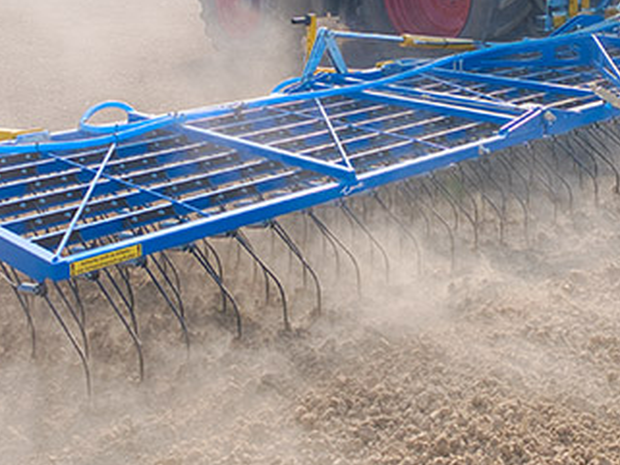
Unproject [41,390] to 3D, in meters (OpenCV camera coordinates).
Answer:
(-0.80, 0.48, 3.67)

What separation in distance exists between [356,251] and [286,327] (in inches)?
31.7

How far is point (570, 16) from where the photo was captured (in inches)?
273

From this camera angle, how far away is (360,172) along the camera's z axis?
4352 mm

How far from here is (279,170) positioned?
4.52m

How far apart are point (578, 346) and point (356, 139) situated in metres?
1.33

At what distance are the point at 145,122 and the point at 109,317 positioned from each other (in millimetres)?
950

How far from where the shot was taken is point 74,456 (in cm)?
327

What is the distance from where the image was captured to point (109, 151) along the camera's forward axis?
14.4ft

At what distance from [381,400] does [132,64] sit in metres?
7.28

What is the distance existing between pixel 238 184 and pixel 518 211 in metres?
1.67

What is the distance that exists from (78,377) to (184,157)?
1.31 m

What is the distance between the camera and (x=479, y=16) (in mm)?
6771

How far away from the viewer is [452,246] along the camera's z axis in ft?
15.6

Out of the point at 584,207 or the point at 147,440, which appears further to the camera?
the point at 584,207

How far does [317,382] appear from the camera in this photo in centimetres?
362

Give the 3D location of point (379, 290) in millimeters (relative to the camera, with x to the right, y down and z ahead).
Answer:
(262, 215, 4355)

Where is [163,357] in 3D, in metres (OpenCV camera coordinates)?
(-0.46, 0.40, 3.85)

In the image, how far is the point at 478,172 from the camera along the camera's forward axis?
5101 mm

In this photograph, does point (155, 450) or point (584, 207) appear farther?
point (584, 207)
